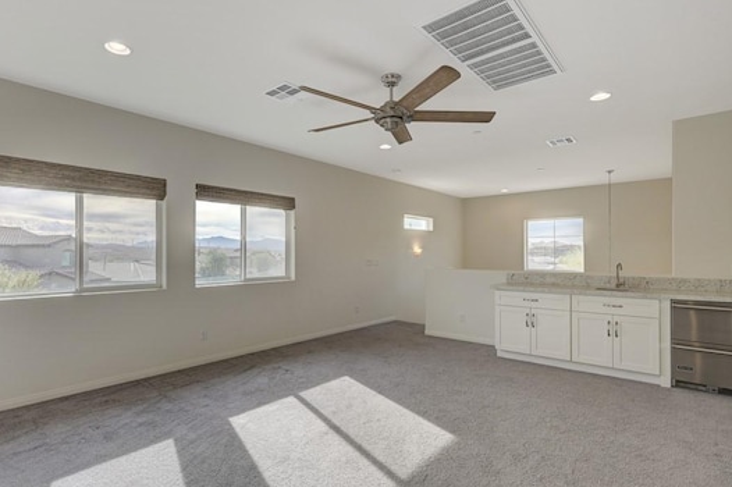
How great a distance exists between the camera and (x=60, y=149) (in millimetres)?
3491

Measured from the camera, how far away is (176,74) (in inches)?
126

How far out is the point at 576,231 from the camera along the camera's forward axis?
907 cm

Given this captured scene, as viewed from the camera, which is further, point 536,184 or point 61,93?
point 536,184

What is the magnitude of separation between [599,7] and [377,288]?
5.52 m

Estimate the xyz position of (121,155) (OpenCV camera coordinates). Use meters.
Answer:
(-2.59, -0.92, 3.92)

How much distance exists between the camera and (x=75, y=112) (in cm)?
360

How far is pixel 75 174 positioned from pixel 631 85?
17.0ft

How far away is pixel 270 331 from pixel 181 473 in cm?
310

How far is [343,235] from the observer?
21.7ft

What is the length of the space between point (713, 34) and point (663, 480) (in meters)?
2.92

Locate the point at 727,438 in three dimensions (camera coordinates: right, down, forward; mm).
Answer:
(2623, 1434, 2865)

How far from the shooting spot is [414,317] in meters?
8.05

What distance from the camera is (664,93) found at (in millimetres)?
3780

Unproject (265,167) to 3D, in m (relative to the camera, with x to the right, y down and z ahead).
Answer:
(-1.44, -1.06, 5.37)

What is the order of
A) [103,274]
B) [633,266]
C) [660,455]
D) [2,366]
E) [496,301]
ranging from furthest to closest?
[633,266] → [496,301] → [103,274] → [2,366] → [660,455]

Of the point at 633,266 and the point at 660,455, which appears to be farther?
the point at 633,266

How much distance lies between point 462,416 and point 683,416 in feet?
6.03

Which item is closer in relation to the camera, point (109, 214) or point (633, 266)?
point (109, 214)

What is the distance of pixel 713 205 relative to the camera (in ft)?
13.8

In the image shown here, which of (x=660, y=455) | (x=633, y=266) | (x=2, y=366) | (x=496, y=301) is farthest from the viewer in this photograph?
(x=633, y=266)

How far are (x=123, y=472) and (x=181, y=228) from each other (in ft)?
9.03

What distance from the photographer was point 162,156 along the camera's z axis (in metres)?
4.25
